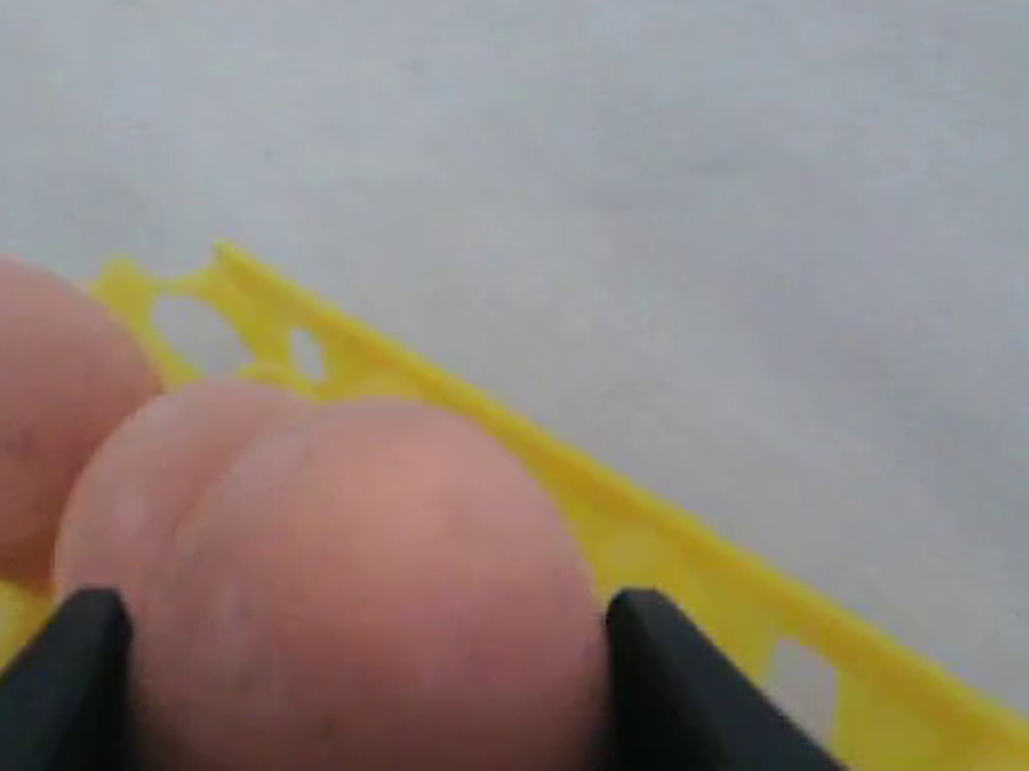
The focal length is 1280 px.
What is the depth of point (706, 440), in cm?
22.3
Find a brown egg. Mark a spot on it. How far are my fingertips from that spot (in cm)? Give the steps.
Where the fingertips would meet: pixel (371, 683), depth ≈ 12.0 cm
Brown egg: pixel (372, 654), depth ≈ 9.4 cm
Forward = object depth - fingertip depth = 9.4 - 12.0 = -2.6 cm
Right of the fingertips ≈ 0.0 cm
Down from the fingertips ≈ -0.9 cm
Total distance = √(forward² + right² + down²) = √((-2.6)² + 0.0² + (-0.9)²) = 2.8 cm
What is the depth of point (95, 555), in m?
0.141
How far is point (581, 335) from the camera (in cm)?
24.6
